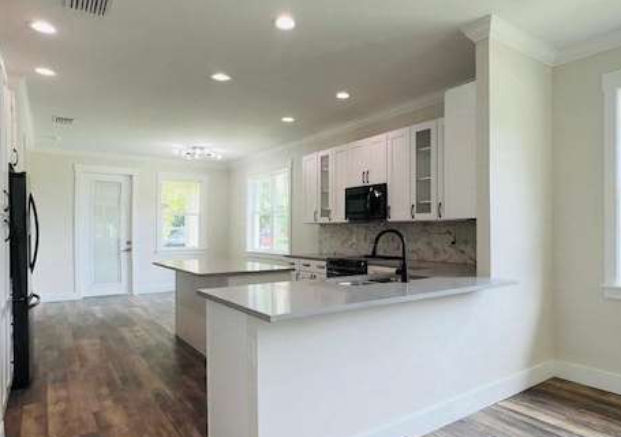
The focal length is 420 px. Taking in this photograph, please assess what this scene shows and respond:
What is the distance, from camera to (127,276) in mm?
7706

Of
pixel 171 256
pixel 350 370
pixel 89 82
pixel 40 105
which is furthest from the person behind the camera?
pixel 171 256

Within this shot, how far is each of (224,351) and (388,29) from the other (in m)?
2.39

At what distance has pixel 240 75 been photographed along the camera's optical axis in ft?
12.4

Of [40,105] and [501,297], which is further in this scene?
[40,105]

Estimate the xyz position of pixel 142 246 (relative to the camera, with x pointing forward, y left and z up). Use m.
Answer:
(7.80, 3.16, -0.53)

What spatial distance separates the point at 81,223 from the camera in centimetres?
721

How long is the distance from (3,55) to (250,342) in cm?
315

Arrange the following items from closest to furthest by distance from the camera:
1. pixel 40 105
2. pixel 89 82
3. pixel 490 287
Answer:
pixel 490 287 < pixel 89 82 < pixel 40 105

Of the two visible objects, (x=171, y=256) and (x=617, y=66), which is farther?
(x=171, y=256)

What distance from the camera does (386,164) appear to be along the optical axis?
4538 millimetres

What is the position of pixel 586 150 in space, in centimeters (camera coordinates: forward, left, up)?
(328, -213, 52)

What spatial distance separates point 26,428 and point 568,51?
469cm

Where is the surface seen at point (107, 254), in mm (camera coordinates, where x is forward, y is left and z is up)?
(7555, 3715, -660)

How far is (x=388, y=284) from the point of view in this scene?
8.35 ft

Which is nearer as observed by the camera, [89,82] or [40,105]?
[89,82]

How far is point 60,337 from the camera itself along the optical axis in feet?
15.3

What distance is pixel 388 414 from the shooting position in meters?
2.36

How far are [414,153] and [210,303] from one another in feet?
8.85

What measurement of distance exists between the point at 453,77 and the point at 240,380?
3.27 metres

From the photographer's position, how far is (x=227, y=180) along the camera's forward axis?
29.1 ft

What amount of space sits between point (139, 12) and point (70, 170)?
5493 mm

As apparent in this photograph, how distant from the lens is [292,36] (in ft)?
9.91
